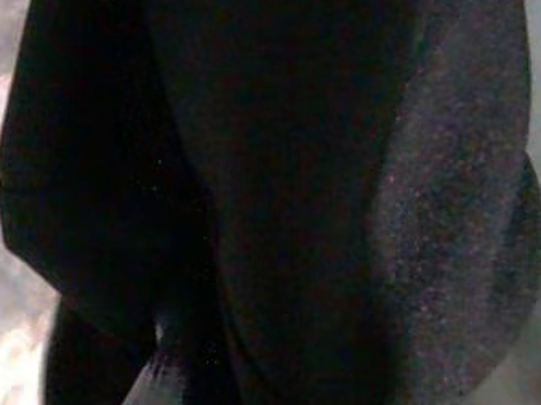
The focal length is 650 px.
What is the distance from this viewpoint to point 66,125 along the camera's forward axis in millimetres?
83

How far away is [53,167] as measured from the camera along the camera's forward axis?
0.086 meters

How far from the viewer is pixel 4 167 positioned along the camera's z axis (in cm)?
9.1

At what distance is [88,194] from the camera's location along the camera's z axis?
88 mm

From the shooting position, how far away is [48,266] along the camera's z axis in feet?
0.315

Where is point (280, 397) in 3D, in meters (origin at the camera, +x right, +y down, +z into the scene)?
(0.001, 0.018, 0.058)

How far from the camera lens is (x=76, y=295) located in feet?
0.323

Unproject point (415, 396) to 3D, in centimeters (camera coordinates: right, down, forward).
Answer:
(1.3, 1.7, 5.8)

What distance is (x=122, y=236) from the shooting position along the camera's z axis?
89 millimetres

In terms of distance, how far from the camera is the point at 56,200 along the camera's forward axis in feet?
0.291

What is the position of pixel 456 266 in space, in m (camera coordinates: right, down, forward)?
(0.016, 0.006, 0.058)

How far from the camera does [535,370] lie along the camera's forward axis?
0.379 m
